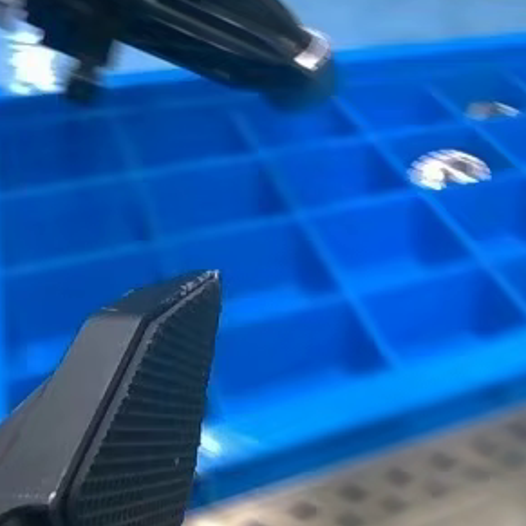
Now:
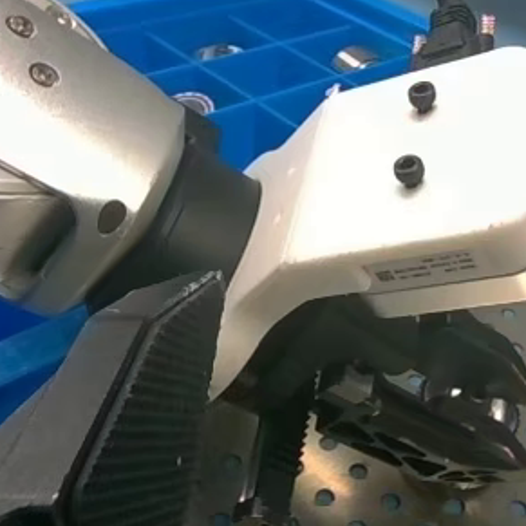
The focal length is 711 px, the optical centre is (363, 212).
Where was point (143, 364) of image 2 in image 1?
on the gripper
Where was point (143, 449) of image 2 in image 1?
on the gripper
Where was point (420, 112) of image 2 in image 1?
moved
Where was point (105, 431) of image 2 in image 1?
on the gripper
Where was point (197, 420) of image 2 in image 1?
on the gripper
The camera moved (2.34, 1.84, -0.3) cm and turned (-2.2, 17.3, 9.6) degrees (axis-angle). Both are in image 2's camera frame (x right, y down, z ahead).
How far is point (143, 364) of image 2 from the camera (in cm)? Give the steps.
Same point in image 1: it moves with the camera, so can't triangulate
Depth by eye ≈ 7.3 cm
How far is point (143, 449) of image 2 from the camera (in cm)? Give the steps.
Same point in image 1: it moves with the camera, so can't triangulate
Depth by eye ≈ 7.2 cm
